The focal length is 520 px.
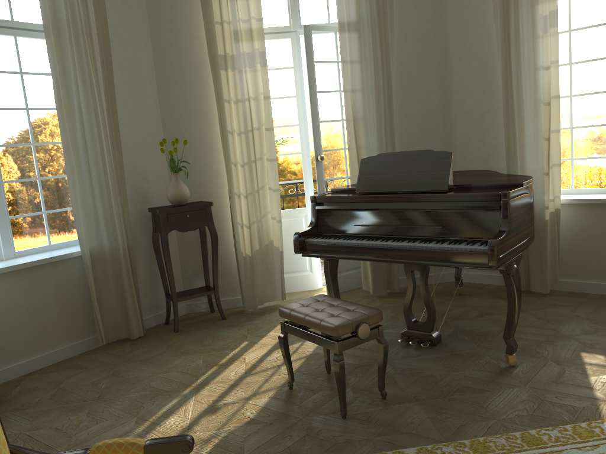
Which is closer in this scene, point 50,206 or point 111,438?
point 111,438

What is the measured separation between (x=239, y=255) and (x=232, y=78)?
1.66 metres

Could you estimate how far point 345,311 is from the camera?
10.1ft

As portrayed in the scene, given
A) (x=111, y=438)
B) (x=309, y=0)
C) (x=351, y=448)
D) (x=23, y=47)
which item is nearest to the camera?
(x=351, y=448)

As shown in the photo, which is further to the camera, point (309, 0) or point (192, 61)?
point (309, 0)

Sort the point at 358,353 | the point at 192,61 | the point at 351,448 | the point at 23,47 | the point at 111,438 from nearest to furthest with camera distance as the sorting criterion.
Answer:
the point at 351,448
the point at 111,438
the point at 358,353
the point at 23,47
the point at 192,61

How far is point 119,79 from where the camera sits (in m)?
4.66

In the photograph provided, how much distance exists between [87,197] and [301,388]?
236cm

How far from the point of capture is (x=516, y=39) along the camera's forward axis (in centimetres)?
459

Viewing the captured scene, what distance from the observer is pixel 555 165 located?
4.57m

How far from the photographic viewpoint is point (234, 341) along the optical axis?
435cm

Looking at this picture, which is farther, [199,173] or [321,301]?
[199,173]

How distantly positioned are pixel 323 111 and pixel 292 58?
2.17 ft

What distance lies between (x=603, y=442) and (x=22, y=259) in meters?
4.09

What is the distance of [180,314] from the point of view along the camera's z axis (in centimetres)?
520

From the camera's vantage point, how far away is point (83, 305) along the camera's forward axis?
14.5 feet

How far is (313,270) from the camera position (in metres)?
5.67

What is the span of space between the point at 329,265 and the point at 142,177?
1.98 meters

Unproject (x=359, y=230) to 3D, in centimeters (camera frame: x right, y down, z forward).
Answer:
(41, 3, 382)

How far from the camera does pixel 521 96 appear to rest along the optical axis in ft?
15.3

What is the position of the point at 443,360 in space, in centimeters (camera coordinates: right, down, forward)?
(97, 92, 360)

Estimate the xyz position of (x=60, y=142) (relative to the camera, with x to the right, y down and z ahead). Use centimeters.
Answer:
(-211, -74, 457)

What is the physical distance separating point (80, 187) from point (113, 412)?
6.19 ft
